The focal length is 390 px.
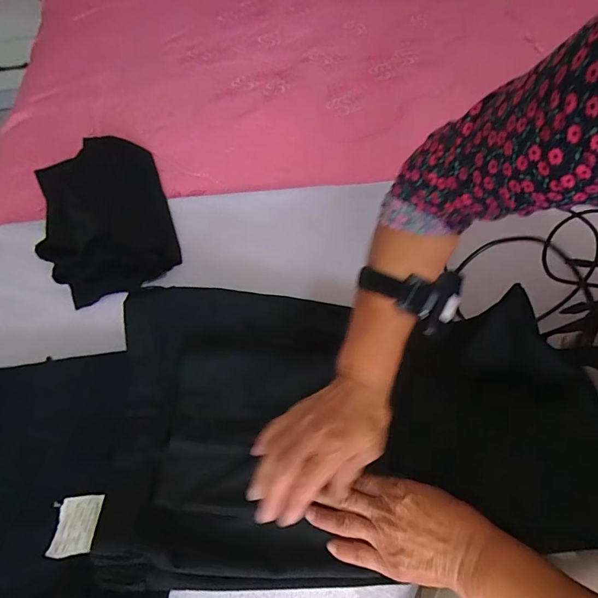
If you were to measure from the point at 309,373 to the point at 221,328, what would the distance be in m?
0.124

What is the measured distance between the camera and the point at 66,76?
891 millimetres

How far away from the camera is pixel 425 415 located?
1.395ft

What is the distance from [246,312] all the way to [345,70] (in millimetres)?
606

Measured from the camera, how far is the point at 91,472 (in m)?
0.427

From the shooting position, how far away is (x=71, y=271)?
1.756 ft

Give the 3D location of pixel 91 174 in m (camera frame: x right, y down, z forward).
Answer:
(-0.323, -0.194, 0.606)

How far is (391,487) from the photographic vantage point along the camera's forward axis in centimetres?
35.6

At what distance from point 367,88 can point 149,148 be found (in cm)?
44.7

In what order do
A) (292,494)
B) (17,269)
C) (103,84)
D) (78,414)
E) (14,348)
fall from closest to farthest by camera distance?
1. (292,494)
2. (78,414)
3. (14,348)
4. (17,269)
5. (103,84)

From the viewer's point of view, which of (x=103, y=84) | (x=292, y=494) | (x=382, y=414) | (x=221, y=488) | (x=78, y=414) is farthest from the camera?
(x=103, y=84)

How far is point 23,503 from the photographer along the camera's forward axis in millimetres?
418

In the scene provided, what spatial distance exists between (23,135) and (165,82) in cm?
29.6

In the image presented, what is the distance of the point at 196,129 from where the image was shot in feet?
2.438

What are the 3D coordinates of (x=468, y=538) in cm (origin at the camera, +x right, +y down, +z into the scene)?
(13.4, 18.9, 30.7)

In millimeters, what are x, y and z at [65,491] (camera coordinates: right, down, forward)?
(-252, 207, 420)

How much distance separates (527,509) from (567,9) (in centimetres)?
128.5

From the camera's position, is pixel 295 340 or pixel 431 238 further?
pixel 295 340

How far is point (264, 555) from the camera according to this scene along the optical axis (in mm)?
384

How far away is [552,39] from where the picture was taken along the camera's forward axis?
1046 millimetres

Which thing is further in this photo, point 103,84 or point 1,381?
point 103,84

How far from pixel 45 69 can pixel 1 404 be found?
81.5cm
